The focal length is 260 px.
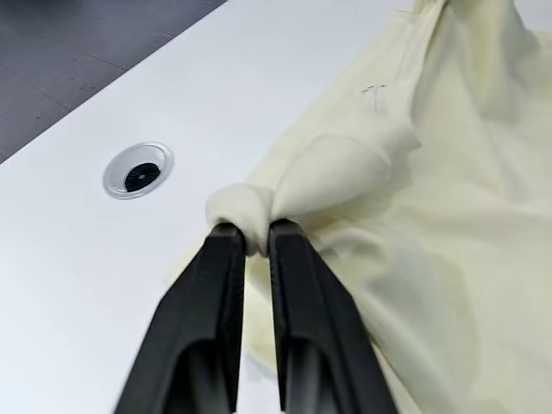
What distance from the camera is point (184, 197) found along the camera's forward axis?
0.684ft

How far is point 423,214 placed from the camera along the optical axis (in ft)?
0.506

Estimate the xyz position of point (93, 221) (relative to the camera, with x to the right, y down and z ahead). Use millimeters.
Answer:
(-146, 2, 211)

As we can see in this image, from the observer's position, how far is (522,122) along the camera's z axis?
0.184 metres

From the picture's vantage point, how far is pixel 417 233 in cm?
14.9

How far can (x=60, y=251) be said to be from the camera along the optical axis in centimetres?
20.0

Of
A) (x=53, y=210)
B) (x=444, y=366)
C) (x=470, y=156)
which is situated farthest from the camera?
(x=53, y=210)

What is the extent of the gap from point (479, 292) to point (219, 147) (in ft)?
0.700

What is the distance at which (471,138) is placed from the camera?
0.586ft

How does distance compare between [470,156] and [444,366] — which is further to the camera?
[470,156]

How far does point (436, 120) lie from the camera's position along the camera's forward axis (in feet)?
0.627

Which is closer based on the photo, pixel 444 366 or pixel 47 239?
pixel 444 366

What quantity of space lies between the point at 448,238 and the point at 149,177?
0.227 metres

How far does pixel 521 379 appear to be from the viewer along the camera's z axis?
12.4 cm

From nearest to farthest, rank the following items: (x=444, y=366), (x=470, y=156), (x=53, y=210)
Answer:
(x=444, y=366) < (x=470, y=156) < (x=53, y=210)

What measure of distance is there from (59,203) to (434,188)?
29.6 centimetres

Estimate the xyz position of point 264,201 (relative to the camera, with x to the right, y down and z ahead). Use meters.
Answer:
(-0.004, -0.006, 0.090)

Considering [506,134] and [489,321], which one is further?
[506,134]

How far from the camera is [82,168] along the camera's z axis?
250mm

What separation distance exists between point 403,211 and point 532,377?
10.0 cm

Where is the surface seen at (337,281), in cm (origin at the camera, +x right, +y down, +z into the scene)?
(1.5, 1.6, 6.5)

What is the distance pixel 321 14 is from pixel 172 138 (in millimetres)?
265

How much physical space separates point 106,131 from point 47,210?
0.331 feet
